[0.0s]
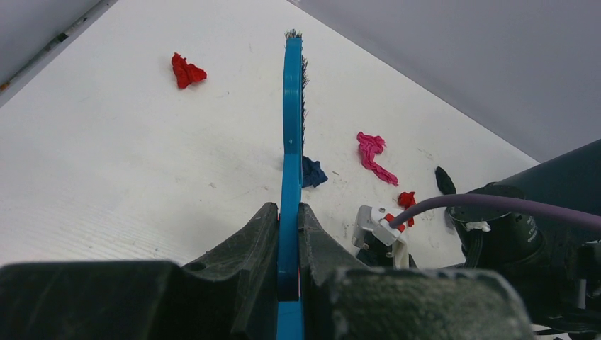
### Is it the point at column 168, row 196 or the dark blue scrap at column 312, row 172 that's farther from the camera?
dark blue scrap at column 312, row 172

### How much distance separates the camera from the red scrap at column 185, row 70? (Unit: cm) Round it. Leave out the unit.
42

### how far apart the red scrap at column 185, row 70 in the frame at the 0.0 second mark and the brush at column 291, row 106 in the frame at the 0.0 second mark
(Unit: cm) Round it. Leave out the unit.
33

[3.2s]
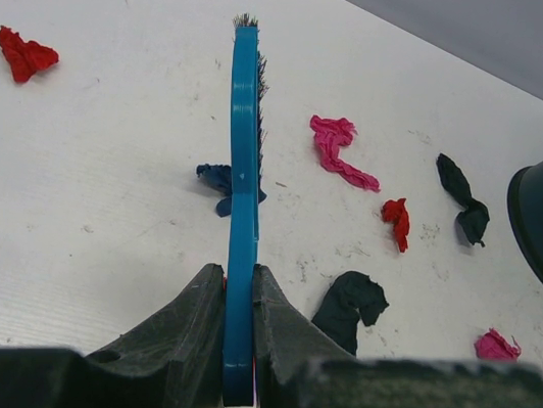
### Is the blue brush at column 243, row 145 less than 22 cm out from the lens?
yes

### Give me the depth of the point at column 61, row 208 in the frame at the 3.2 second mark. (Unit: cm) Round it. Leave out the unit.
35

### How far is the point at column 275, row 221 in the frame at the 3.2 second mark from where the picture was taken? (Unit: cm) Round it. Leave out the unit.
43

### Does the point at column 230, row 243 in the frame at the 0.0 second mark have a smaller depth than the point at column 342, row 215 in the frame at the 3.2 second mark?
yes

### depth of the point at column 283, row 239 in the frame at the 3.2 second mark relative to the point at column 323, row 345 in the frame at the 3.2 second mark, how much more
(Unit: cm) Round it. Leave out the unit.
34

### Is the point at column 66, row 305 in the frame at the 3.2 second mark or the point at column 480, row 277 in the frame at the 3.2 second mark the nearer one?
point at column 66, row 305 in the frame at the 3.2 second mark

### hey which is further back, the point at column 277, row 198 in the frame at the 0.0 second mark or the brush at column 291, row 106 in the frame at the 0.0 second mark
point at column 277, row 198 in the frame at the 0.0 second mark

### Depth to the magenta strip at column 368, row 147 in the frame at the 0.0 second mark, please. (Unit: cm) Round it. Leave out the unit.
53

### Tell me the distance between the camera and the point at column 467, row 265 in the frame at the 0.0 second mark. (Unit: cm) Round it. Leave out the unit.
25

